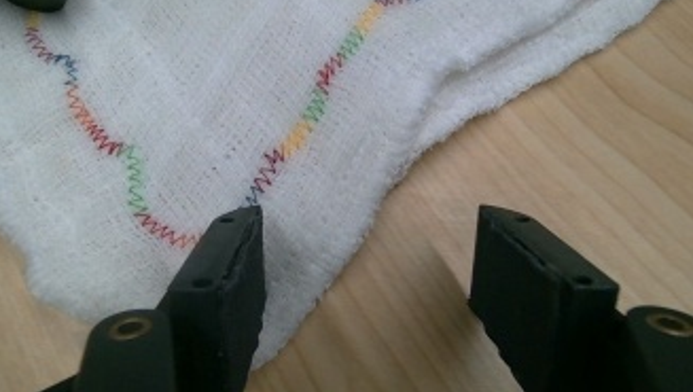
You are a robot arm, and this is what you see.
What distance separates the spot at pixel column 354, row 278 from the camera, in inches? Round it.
~4 in
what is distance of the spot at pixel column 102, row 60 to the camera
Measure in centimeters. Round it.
~13 cm
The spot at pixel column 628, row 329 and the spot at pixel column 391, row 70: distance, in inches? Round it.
~3 in
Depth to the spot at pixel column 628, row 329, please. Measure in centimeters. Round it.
~6 cm
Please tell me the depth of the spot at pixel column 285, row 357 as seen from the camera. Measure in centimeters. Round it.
~10 cm
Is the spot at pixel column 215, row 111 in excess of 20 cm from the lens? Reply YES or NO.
NO
